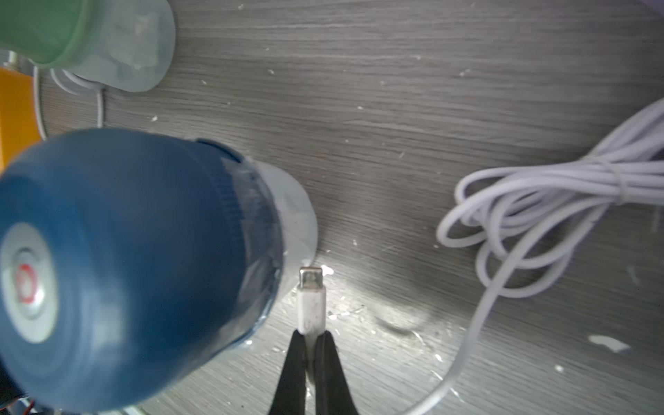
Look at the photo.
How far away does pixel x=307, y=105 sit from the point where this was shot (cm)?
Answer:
~15.1 centimeters
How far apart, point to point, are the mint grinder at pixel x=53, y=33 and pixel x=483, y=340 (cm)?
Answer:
~28.7 centimeters
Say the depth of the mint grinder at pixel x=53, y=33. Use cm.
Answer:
~13.3 centimeters
